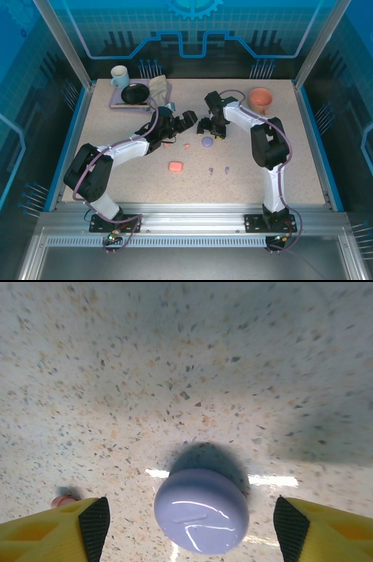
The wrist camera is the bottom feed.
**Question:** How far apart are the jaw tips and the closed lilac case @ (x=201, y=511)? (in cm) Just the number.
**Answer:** 1.7

